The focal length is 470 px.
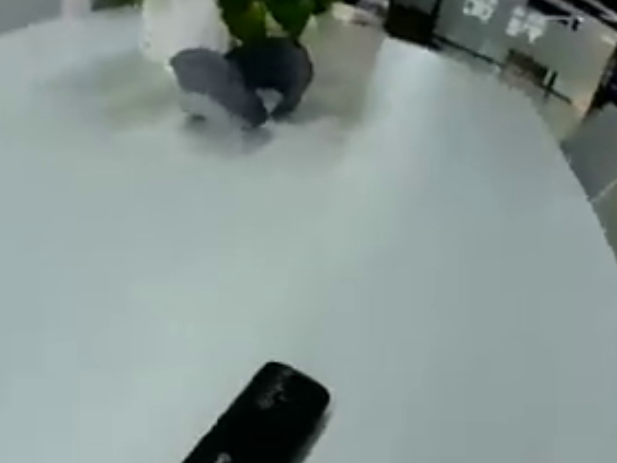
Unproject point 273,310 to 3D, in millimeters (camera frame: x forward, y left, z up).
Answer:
(268, 20, -46)

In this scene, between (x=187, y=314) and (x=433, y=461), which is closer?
(x=433, y=461)

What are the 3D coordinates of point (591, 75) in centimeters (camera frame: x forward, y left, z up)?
(514.3, -376.8, 229.6)

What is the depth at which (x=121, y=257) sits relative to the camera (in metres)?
0.275

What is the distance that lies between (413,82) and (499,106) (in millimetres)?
246

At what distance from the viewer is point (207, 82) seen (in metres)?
0.415

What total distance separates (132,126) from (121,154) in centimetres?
6.7

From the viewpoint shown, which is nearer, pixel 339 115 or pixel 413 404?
pixel 413 404

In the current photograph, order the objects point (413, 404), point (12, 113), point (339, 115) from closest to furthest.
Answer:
point (413, 404), point (12, 113), point (339, 115)

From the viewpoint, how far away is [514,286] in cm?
36.5

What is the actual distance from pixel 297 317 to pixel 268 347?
0.031 m

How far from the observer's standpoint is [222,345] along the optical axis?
0.237m

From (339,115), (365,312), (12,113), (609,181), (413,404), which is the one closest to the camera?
(413,404)

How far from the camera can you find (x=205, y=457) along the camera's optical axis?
17.1cm

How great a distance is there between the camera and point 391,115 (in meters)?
0.651

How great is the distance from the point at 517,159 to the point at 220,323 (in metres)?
0.594

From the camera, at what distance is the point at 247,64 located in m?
0.518

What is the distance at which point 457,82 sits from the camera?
1070mm

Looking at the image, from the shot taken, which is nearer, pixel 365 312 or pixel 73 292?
pixel 73 292

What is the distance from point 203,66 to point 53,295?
0.259 m

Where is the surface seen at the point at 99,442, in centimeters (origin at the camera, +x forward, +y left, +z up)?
(17.3, 9.1, -9.0)

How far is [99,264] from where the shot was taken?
265 millimetres

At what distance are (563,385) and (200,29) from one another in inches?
20.46
